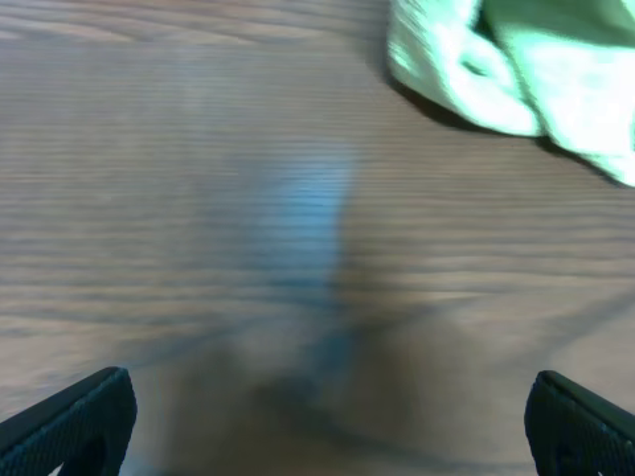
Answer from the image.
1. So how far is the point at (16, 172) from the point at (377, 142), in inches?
7.3
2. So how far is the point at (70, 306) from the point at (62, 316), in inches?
0.2
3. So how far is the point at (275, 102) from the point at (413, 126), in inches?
3.2
